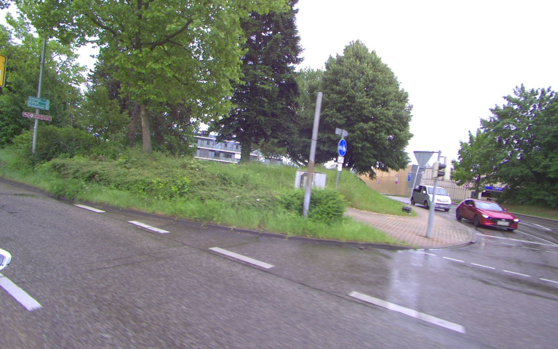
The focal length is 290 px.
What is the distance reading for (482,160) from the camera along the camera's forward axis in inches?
1443

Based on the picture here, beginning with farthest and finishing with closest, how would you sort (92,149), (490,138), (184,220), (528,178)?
(490,138), (528,178), (92,149), (184,220)

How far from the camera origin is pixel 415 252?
835 centimetres

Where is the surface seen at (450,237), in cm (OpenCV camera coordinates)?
(683, 212, 1147)

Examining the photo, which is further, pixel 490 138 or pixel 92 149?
pixel 490 138

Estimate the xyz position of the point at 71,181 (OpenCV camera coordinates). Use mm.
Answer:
(-7389, -26, 10170)

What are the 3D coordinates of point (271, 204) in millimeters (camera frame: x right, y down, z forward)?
(-297, 669, 9187)

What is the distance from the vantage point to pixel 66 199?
32.0 ft

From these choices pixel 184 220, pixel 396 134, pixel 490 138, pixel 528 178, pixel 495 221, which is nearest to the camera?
pixel 184 220

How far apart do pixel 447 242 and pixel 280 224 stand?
6.45m

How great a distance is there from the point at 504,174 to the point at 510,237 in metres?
26.0

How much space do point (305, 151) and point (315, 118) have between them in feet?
79.9

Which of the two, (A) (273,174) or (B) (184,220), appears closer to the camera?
(B) (184,220)

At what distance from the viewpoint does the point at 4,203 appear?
24.5 ft

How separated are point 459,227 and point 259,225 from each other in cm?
1074

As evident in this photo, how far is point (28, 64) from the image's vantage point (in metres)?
18.1

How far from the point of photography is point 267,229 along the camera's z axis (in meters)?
8.06

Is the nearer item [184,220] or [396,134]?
[184,220]

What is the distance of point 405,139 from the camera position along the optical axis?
85.9 feet

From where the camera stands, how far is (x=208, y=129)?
27.6 m

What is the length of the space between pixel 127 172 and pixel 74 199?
1781 millimetres

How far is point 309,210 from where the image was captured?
8.81 m

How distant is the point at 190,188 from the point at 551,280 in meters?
9.94
